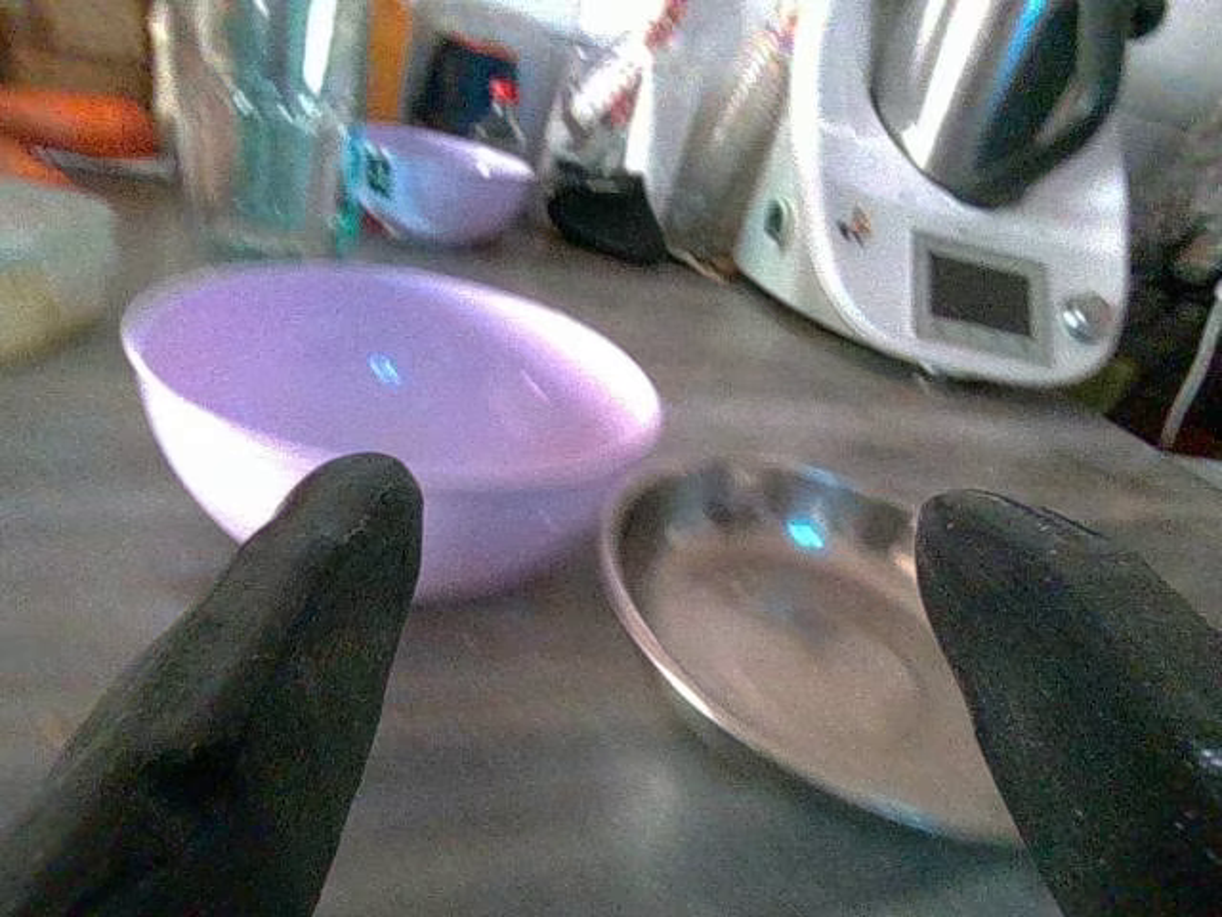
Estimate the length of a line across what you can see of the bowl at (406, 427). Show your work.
Physical span: about 12.9 cm
Opposite edges: (120, 333), (608, 494)
Span in the image = sqrt((608 - 120)^2 + (494 - 333)^2) = 514 px
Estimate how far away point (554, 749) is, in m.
0.191
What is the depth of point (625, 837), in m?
0.175
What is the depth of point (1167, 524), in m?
0.434
